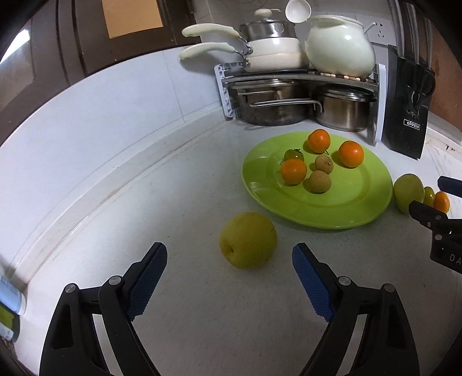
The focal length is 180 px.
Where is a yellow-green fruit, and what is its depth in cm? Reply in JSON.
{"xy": [247, 237], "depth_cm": 13.3}
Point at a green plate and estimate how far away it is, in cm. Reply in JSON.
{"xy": [360, 192], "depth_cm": 18.0}
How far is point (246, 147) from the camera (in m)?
0.331
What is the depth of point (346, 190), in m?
0.189
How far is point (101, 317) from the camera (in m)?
0.125
